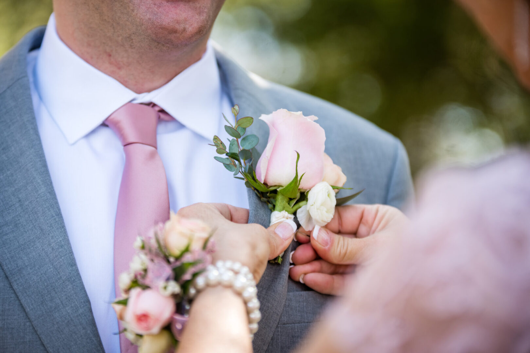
The span of the shirt collar located at (107, 94) along its longest direction is 7 inches.
The depth of the pearl bracelet located at (236, 283) is 18 inches.
From the viewpoint of this photo, the shirt collar located at (107, 94) is 26 inches away.
